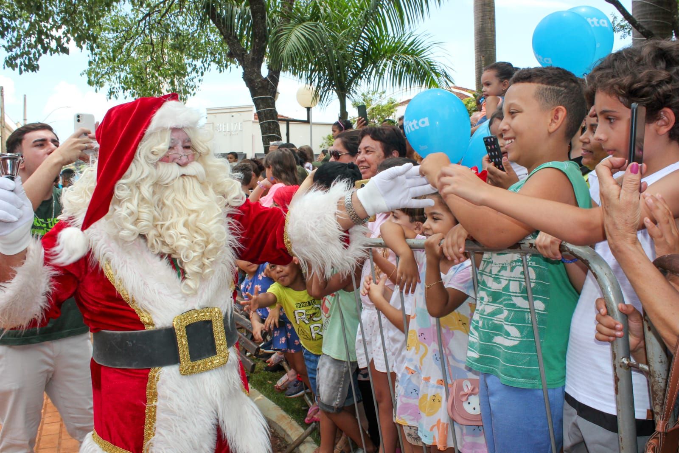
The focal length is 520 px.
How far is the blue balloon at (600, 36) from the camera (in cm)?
321.1
